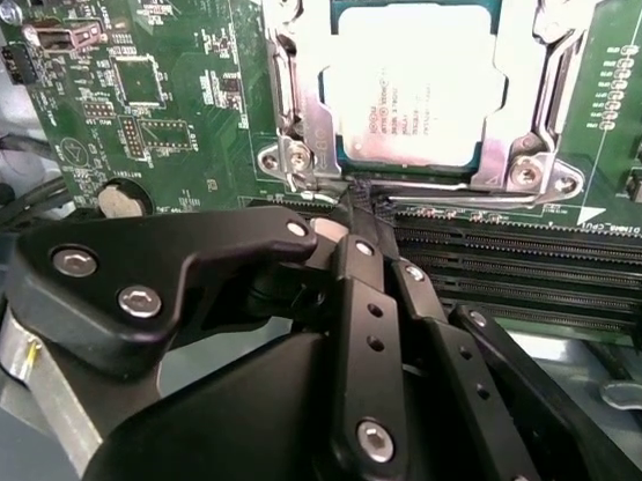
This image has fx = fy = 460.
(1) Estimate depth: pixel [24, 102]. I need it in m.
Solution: 0.194 meters
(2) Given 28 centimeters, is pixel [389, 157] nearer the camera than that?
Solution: Yep
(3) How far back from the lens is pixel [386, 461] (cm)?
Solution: 6.0 centimeters
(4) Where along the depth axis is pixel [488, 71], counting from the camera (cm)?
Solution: 11.8 centimeters
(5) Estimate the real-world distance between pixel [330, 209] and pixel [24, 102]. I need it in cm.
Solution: 14.0 centimeters
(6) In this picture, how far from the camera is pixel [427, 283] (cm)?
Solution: 12.2 centimeters
